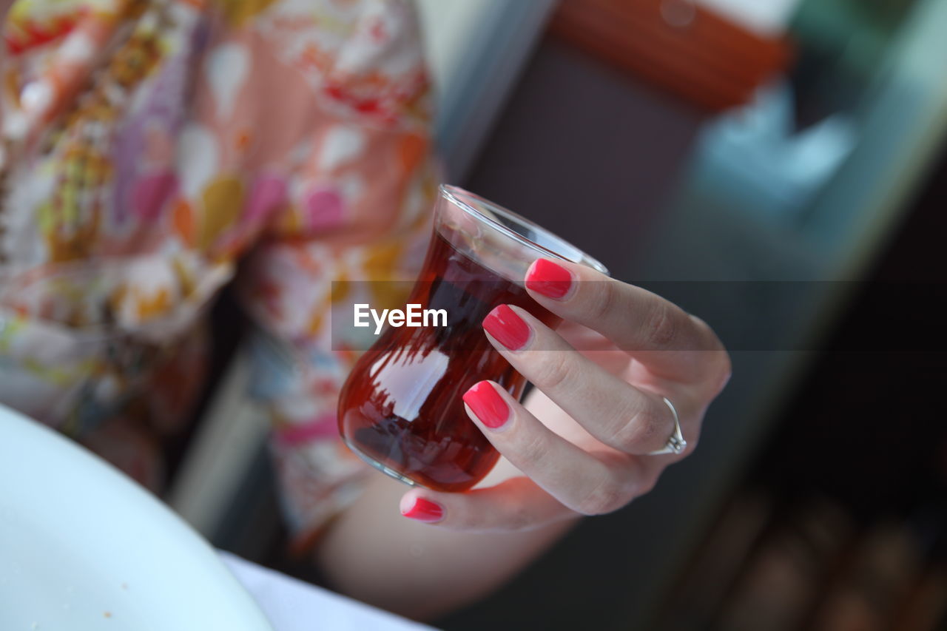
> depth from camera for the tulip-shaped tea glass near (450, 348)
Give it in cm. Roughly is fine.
37 centimeters.
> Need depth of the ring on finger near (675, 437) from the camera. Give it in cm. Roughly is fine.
38 centimeters.
